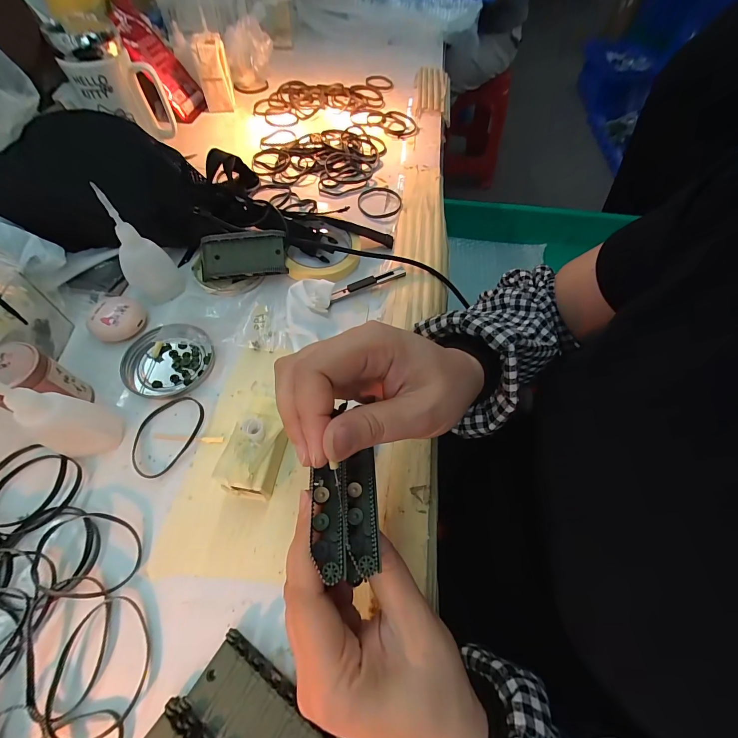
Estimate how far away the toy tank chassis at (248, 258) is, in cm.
36.5
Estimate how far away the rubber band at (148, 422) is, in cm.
28.5
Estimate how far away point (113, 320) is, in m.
0.32
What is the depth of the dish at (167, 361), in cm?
31.8
